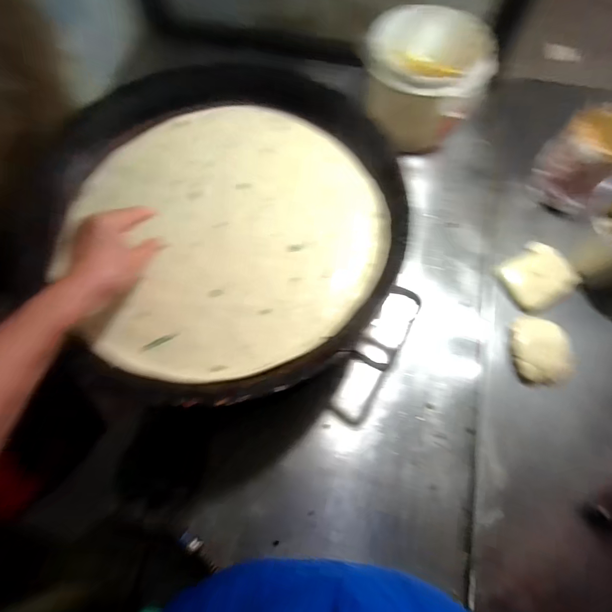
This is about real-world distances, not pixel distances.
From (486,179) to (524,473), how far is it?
514mm

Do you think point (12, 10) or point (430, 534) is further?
point (12, 10)

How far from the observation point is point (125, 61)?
2.665ft

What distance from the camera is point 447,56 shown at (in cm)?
69.3

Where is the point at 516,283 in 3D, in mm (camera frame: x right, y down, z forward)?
(344, -37, 609)

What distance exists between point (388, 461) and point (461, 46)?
72.8 cm

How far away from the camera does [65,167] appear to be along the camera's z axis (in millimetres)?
597

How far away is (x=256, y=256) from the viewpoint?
533mm

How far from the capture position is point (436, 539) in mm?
489

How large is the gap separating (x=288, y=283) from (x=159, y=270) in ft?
0.571

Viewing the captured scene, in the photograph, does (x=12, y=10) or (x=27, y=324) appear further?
(x=12, y=10)

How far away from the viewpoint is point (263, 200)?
22.32 inches

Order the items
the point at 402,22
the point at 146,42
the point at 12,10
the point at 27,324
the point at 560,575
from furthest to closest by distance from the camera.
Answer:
the point at 146,42
the point at 402,22
the point at 12,10
the point at 560,575
the point at 27,324

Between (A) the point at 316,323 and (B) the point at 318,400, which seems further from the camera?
(B) the point at 318,400

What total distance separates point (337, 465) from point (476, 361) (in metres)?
0.266

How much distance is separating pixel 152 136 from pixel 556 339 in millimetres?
699

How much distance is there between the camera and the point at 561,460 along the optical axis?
1.651ft

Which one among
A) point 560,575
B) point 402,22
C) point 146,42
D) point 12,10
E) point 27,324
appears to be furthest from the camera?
point 146,42

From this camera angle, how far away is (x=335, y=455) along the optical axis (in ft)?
1.753

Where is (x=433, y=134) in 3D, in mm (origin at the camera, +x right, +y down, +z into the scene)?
(241, -325, 705)

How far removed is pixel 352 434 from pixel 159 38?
937 mm

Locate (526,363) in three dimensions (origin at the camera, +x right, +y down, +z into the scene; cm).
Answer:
(32.4, 8.4, 54.7)

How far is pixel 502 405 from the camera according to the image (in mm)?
541
